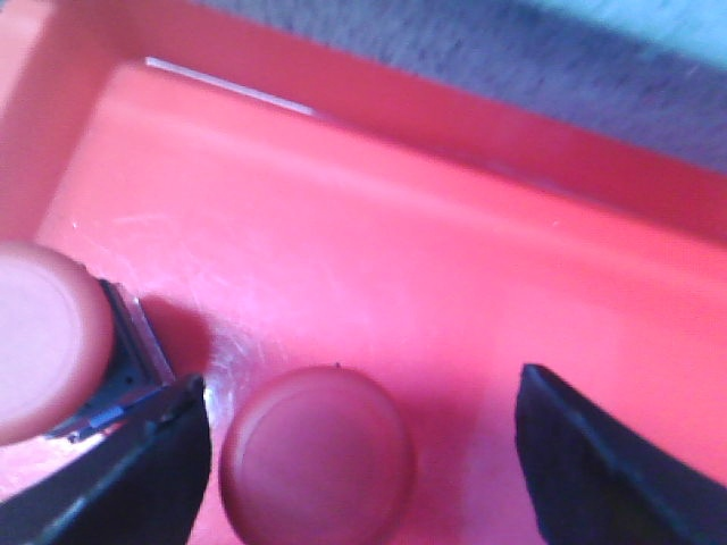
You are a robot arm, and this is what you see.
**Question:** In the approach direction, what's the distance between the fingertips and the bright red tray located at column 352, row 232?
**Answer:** Moving straight along its axis, the tool tip reaches the level of the bright red tray located at column 352, row 232 after 9.0 cm.

